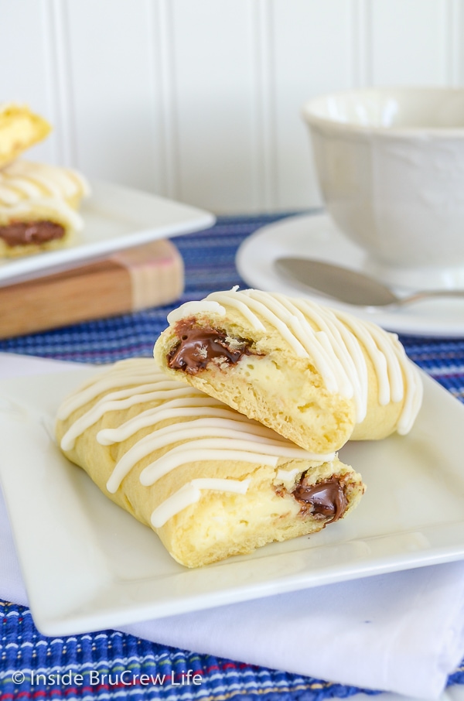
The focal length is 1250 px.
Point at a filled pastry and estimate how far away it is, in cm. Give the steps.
Location: (198, 465)
Endpoints: (59, 409), (335, 521)
Size in pixels = √((335 - 59)² + (521 - 409)²) = 298 px
True size ≈ 8.5 cm
Distance = focal length × true size / size in pixels = 1250 × 8.5 / 298 = 35.7 cm
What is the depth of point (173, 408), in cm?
37.6
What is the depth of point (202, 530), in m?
0.340
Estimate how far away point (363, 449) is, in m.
0.399
